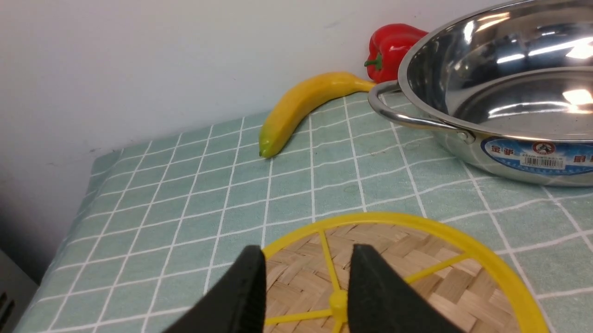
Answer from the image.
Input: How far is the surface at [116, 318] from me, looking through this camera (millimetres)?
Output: Roughly 344 millimetres.
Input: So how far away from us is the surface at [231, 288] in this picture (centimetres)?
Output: 9.0 centimetres.
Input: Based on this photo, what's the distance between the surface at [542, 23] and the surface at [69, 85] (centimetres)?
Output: The distance is about 56.1 centimetres.
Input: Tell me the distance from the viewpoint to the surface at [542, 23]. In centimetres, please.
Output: Somewhere near 42.2 centimetres.
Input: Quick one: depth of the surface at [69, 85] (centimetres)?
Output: 55.0 centimetres or so.
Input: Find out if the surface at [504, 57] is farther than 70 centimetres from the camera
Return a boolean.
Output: False
